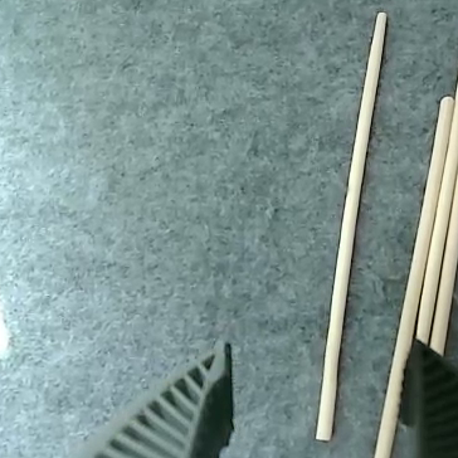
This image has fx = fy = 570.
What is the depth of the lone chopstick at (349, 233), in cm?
25.6
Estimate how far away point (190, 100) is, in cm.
27.3
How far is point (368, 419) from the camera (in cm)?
22.2
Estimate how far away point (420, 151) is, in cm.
24.7
